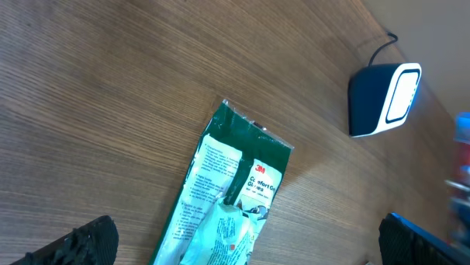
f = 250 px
How much reach is still needed along the approach axis to get level with the packet @ column 233, row 178?
=> 17.9 centimeters
Side offset from my fingertips to the packet @ column 233, row 178?
=> 1.7 centimeters to the left
